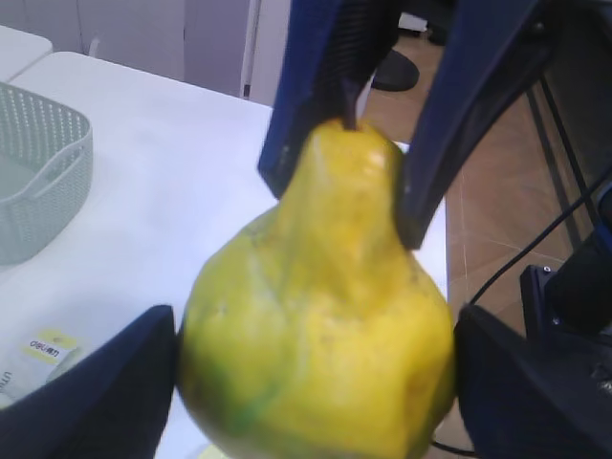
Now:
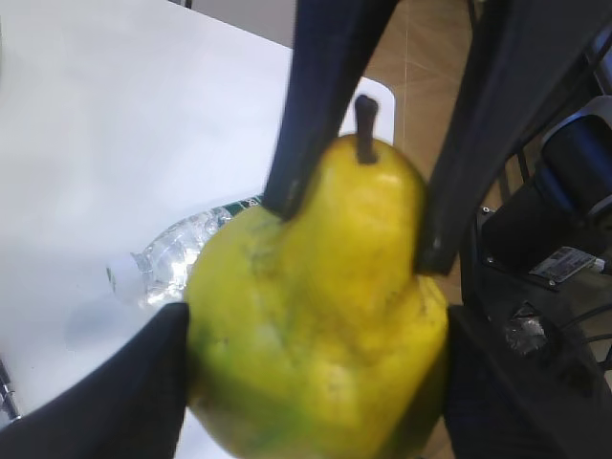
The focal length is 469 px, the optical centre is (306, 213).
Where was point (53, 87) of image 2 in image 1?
[135, 183]
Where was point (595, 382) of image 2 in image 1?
out of view
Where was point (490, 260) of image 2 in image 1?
[556, 321]
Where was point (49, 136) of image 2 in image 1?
[133, 226]
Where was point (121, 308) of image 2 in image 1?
hidden
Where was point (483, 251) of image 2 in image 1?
[548, 312]
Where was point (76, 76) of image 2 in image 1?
[155, 171]
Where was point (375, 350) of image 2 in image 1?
moved
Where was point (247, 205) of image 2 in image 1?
hidden
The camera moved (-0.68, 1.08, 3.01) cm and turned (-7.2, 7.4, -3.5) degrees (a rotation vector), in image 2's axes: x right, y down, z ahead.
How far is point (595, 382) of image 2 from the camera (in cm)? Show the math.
Same point in image 1: out of view, so can't triangulate
Estimated depth ≈ 45.5 cm
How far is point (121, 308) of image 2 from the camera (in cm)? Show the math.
Same point in image 1: hidden, so can't triangulate
Estimated depth ≈ 36.1 cm
